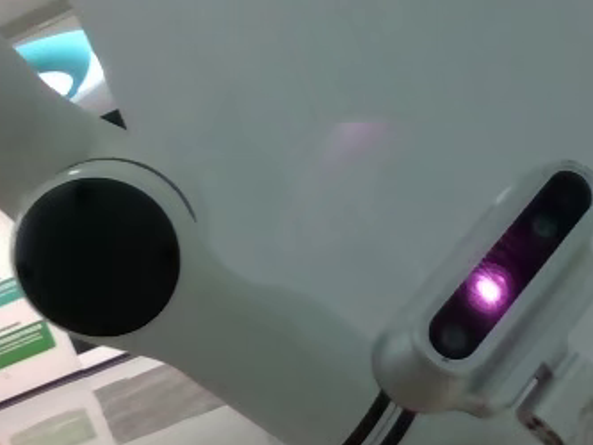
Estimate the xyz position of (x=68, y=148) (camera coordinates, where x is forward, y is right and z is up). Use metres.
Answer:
(0.451, -0.092, 0.030)

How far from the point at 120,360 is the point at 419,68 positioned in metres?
4.78

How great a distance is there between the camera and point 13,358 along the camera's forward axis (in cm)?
556.0

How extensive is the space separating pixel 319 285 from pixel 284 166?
3.34 inches

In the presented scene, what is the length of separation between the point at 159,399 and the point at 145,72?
4.12 m

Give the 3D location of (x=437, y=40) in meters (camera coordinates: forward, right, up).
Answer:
(0.684, 0.090, 0.117)

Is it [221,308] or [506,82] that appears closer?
[221,308]

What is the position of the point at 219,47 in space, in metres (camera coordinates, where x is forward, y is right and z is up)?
(0.729, -0.051, 0.117)

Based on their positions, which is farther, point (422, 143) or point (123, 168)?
point (422, 143)

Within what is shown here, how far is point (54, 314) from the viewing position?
16.34 inches

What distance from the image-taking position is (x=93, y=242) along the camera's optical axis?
41.4 cm

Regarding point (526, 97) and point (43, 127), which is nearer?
point (43, 127)

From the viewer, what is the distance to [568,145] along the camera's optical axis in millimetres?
670

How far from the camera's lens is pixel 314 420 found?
459mm

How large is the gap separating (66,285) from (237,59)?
0.34 meters

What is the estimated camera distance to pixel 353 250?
28.58 inches

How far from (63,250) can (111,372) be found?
4.99m

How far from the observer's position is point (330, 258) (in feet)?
2.40

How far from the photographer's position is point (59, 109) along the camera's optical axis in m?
0.46

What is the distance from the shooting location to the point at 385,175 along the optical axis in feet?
2.33

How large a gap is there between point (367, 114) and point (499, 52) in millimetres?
96
